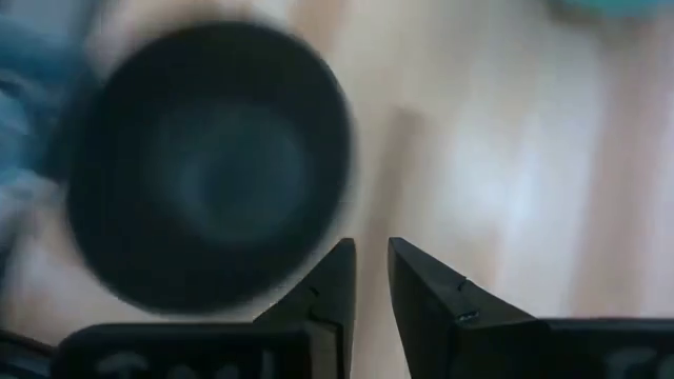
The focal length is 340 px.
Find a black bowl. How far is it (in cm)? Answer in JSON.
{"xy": [214, 153], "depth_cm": 23.3}
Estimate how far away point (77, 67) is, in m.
0.260
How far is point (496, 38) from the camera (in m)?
0.233
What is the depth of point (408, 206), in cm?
22.3
